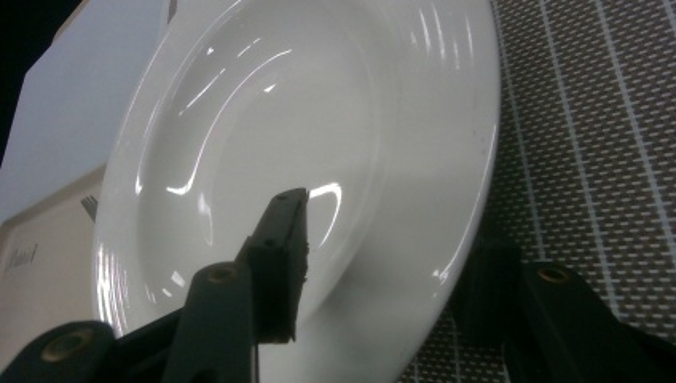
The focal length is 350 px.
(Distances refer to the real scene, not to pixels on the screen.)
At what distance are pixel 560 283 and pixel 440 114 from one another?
4.3 centimetres

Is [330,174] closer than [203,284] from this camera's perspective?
No

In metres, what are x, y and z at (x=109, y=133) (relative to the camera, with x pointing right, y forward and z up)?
(-0.220, 0.332, 0.057)

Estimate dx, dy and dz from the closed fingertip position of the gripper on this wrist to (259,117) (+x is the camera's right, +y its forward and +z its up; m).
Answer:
(-0.047, 0.058, 0.045)

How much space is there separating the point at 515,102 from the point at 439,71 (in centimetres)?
4.1

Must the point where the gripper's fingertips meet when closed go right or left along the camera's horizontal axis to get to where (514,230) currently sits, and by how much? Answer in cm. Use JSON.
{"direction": "right", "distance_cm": 4.0}

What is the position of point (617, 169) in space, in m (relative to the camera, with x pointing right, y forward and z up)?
(0.073, 0.089, 0.006)

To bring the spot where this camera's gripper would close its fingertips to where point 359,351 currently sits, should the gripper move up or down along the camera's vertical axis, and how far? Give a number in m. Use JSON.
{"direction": "down", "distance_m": 0.031}

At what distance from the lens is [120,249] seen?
181 millimetres

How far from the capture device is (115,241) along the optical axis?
0.185m

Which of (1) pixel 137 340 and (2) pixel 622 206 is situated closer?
(1) pixel 137 340

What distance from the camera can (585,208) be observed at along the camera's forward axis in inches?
3.61

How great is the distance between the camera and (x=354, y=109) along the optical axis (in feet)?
0.440

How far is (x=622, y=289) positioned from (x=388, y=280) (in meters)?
0.058

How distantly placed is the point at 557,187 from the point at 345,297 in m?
0.067

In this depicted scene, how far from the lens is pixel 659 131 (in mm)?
85

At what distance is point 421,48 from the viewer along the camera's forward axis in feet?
0.290

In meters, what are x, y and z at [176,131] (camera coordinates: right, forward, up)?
(-0.090, 0.193, 0.034)

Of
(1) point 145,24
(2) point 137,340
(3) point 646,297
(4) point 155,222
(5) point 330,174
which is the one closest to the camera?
(2) point 137,340

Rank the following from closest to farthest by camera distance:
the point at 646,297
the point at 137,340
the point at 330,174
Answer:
the point at 137,340
the point at 646,297
the point at 330,174

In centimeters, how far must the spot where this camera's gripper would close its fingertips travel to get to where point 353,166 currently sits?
2.5

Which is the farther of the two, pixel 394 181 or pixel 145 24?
pixel 145 24

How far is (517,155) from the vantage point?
0.106 meters

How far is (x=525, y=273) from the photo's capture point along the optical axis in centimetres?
6.8

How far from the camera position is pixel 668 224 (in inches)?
3.17

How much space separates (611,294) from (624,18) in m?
0.074
